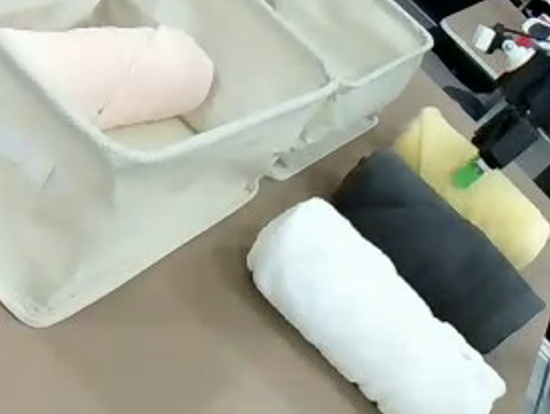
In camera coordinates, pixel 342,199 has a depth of 26.4 inches.
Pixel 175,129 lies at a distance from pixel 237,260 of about 5.4 inches.
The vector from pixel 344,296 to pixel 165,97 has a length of 8.5 inches.
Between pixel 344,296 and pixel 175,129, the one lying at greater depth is pixel 175,129.
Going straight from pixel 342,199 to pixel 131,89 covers 9.1 inches.
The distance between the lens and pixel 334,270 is 19.8 inches.
